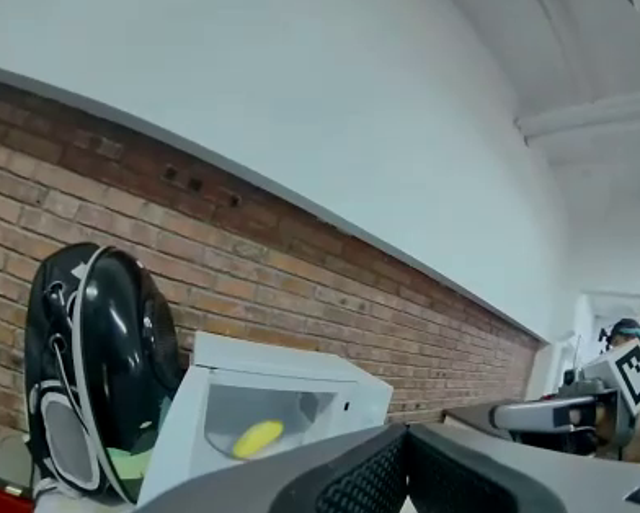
Quick check: how far is the surface at (423, 278) from the surface at (226, 105) (centimetres)? Return JSON.
Answer:
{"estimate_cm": 93.7}
Camera distance of the surface at (464, 420) (centimetres)? Return JSON.
Answer:
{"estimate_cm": 96.4}
Compute the depth of the surface at (433, 291) in camera coordinates. Give it in centimetres. Return JSON.
Answer:
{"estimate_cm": 105.5}
